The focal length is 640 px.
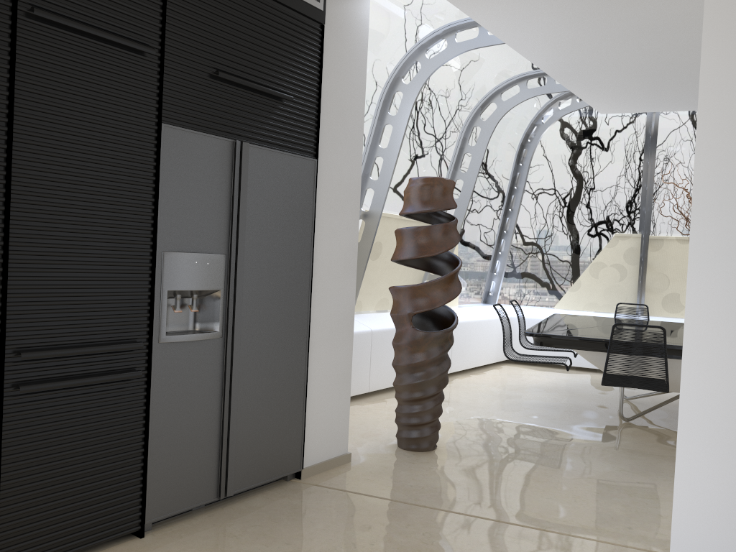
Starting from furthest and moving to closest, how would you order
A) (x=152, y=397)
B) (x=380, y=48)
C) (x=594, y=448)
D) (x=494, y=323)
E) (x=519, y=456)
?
(x=494, y=323)
(x=380, y=48)
(x=594, y=448)
(x=519, y=456)
(x=152, y=397)

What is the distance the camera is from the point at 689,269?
5.20ft

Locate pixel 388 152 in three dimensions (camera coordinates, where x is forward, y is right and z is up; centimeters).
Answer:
(570, 18, 110)

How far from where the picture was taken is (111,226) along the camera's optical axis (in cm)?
257

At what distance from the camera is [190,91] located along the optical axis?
9.38 ft

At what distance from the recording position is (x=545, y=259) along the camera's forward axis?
8487 mm

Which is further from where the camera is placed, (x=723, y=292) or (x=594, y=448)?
(x=594, y=448)

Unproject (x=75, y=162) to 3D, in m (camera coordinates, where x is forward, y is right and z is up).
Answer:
(2.45, -1.12, 0.44)

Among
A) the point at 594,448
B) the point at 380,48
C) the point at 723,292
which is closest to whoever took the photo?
the point at 723,292

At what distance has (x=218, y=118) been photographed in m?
3.00

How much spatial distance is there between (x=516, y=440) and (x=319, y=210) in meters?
2.31

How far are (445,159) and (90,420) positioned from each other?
5.08 meters

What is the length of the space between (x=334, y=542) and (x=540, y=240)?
6340mm

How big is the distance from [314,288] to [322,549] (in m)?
1.41

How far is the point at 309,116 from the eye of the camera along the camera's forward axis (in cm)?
349

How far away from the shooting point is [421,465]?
396cm

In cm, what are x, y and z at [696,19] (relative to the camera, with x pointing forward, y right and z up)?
(408, 210, 164)

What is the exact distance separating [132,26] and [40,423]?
5.29 ft

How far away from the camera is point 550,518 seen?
322cm

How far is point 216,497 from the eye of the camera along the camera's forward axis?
10.2 ft

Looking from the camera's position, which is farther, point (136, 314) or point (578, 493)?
point (578, 493)

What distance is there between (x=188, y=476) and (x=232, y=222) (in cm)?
121
